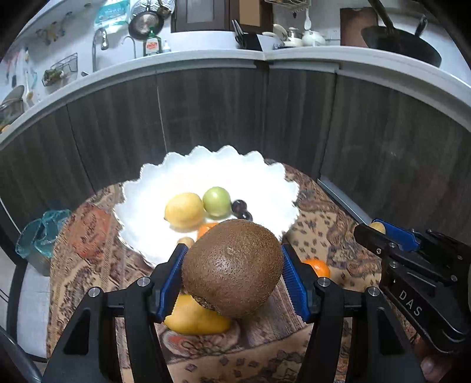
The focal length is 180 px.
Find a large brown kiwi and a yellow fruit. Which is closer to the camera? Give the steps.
Large brown kiwi: pixel (231, 270), depth: about 8.6 cm
Yellow fruit: pixel (184, 210), depth: about 24.9 cm
Comparison: 8.6 < 24.9
Closer to the camera: large brown kiwi
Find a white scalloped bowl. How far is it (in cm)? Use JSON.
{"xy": [249, 180], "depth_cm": 34.7}
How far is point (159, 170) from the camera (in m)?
0.34
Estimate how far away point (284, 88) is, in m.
0.54
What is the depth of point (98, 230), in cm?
27.0
